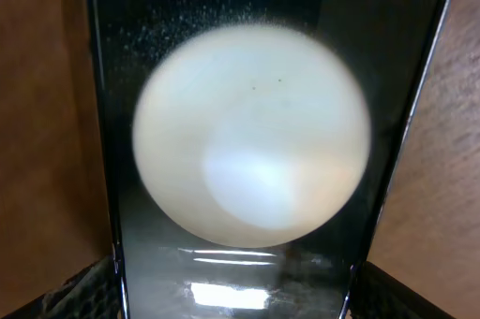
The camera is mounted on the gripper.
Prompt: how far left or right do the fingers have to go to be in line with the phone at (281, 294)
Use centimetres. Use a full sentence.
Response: The off-center distance of the phone at (281, 294) from the gripper centerline is 1.3 cm right.

